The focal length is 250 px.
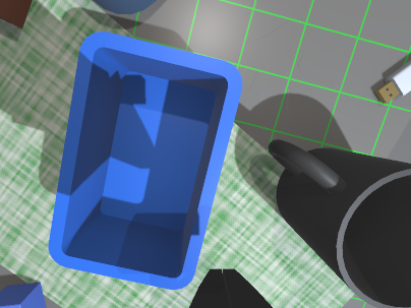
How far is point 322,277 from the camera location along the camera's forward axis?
0.227m

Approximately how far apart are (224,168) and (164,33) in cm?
11.6

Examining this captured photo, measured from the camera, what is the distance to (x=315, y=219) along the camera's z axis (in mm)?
149

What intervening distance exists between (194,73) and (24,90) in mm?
144

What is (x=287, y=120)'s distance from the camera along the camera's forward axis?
206 millimetres

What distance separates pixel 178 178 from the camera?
0.203 m

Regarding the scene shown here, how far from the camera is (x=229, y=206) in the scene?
0.698 feet

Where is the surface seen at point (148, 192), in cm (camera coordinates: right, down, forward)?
(-4.7, 3.2, 20.3)

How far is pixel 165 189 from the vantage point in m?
0.204

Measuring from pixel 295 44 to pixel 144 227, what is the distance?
18.7cm

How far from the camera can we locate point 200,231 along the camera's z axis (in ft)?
0.469

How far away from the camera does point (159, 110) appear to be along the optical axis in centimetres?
19.5

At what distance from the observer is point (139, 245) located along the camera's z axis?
17.1 centimetres

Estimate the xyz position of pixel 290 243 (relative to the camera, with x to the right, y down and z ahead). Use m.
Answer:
(0.073, 0.078, 0.221)

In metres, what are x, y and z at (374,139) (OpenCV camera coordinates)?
(0.137, -0.011, 0.213)
